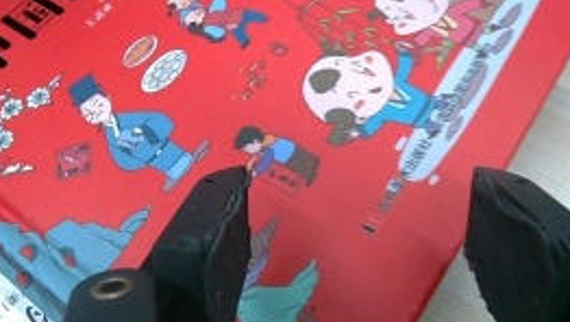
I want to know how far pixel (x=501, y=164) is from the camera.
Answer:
Approximately 4.7 inches.
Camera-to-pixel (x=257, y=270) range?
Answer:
Approximately 4.6 inches.
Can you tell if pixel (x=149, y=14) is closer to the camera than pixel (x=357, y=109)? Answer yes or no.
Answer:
No.
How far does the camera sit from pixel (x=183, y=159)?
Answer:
Approximately 5.2 inches.
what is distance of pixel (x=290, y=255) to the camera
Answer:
Approximately 4.6 inches.
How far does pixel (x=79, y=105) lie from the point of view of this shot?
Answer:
Approximately 5.7 inches.
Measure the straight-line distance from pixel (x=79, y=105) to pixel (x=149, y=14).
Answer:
Approximately 1.5 inches.
